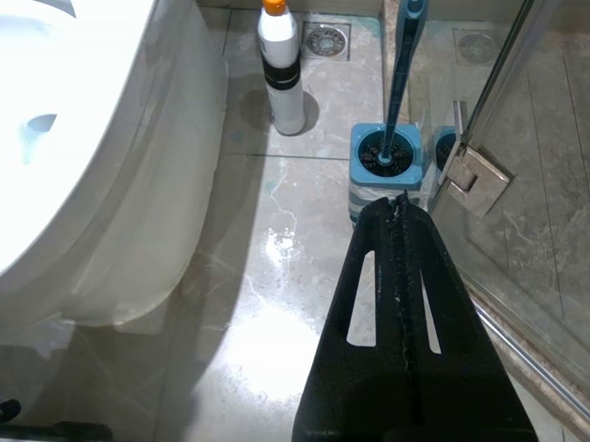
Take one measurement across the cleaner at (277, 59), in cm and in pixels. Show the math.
Actual size: about 5.6 cm
Edges: (262, 61), (298, 58)
Size in the image = sqrt((298 - 262)^2 + (61 - 58)^2) = 36 px
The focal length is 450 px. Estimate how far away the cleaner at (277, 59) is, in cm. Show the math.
Distance = focal length * actual size / size in the image = 450 * 5.6 / 36 = 70.0 cm
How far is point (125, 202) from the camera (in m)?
0.464
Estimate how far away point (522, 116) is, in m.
0.379
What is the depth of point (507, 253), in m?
0.545
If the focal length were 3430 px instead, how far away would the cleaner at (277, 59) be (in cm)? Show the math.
Distance = focal length * actual size / size in the image = 3430 * 5.6 / 36 = 533.6 cm
